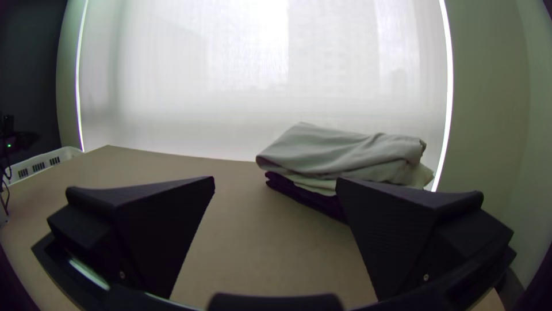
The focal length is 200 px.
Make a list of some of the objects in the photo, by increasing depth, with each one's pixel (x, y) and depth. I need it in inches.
- dark purple folded cloth: [330, 207], 12.1 in
- gray folded cloth: [312, 156], 14.1 in
- white roller blind: [219, 79], 24.4 in

